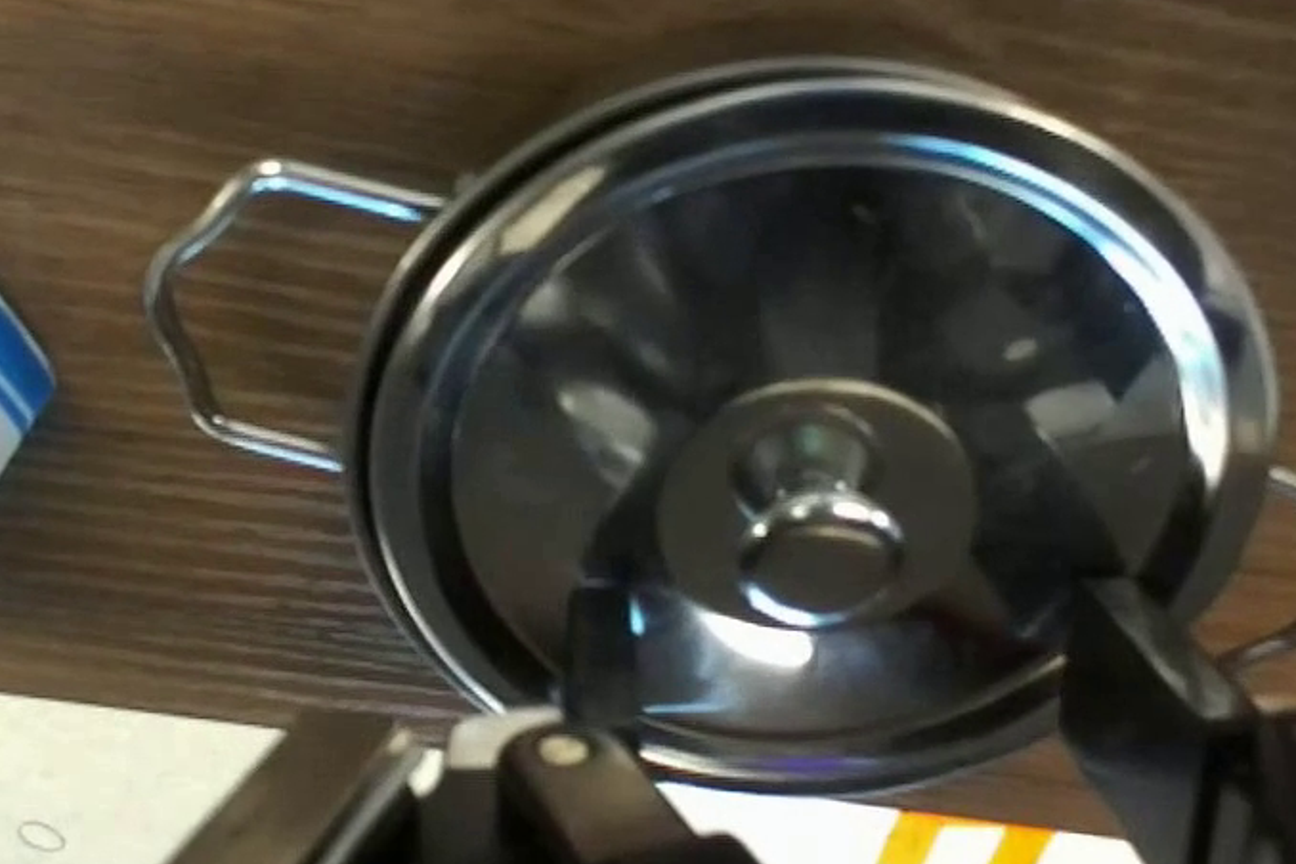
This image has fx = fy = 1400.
<question>Tell me how wide the round knob located at 826,545 is. Answer in a sentence.</question>
<answer>From the image, the width of the round knob located at 826,545 is estimated at 2.0 cm.</answer>
<question>Hey, how wide's the lid located at 826,377? Answer in a sentence.</question>
<answer>For the lid located at 826,377, the width is 10.9 cm.</answer>
<question>Report the point-to-point distance between the lid located at 826,377 and the round knob located at 826,545. Answer in a sentence.</question>
<answer>The segment joining the lid located at 826,377 and the round knob located at 826,545 has a length of 2.1 cm.</answer>
<question>What's the distance from my viewpoint to the lid located at 826,377? Answer in a sentence.</question>
<answer>Looking through the camera, the lid located at 826,377 is about 16.4 cm away.</answer>
